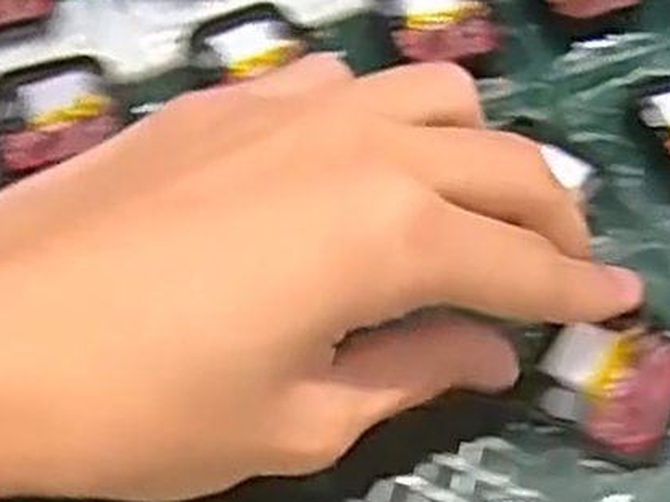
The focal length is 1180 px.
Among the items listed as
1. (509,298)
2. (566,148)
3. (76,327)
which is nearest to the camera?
(76,327)

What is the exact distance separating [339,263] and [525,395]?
0.338 feet

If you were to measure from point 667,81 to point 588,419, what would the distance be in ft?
0.422

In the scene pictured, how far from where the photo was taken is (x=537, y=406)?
0.310 m

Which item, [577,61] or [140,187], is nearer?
[140,187]

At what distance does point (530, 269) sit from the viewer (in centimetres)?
25.8

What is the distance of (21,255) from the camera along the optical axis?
23.0cm

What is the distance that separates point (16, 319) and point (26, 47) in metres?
0.174

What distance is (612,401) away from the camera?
30.8 cm

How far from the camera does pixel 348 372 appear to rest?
0.846 ft

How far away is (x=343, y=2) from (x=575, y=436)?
0.166 meters

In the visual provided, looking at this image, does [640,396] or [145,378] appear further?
[640,396]

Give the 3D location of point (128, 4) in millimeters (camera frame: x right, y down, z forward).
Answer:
(-66, -79, 383)

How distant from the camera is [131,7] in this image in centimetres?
38.3

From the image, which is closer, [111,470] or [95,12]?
[111,470]

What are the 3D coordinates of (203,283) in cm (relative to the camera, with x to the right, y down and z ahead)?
(-2.4, 0.6, 22.5)

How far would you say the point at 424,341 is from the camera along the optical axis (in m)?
0.274

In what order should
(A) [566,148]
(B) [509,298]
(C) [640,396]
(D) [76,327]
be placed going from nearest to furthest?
(D) [76,327], (B) [509,298], (C) [640,396], (A) [566,148]

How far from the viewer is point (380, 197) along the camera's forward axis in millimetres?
231

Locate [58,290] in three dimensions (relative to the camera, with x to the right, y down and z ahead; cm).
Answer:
(-5.0, 0.7, 22.4)

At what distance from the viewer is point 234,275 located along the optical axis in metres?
0.225

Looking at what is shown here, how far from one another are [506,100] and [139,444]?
0.188 meters

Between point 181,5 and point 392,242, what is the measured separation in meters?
0.182
